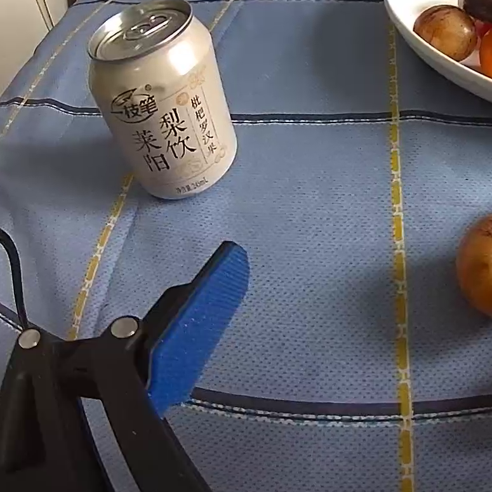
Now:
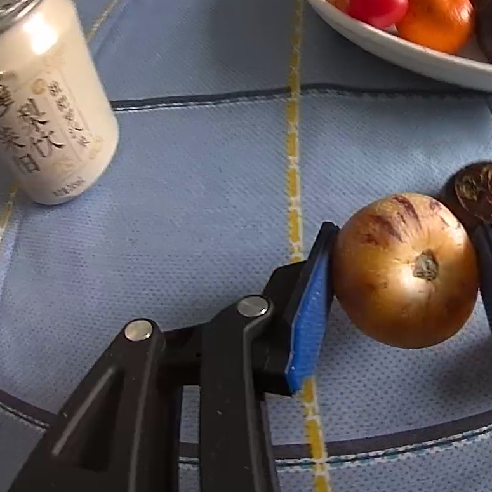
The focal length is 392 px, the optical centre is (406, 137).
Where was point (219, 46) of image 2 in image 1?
[323, 71]
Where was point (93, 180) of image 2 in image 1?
[214, 181]
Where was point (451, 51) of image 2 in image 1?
out of view
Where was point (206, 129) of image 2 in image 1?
[317, 144]
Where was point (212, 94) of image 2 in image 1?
[321, 114]
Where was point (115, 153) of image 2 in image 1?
[234, 159]
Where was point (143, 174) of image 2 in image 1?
[261, 179]
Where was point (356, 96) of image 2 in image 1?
[446, 122]
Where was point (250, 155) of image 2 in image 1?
[358, 168]
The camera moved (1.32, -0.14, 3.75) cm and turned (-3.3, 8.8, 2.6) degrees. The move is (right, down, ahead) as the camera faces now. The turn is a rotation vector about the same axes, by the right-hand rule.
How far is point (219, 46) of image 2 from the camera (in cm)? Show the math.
Match in image 1: (323, 71)
Lens distortion: too large to triangulate
Estimated depth ≈ 21.5 cm
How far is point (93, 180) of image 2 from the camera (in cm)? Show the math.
Match in image 1: (214, 181)
Lens distortion: too large to triangulate
Estimated depth ≈ 13.4 cm
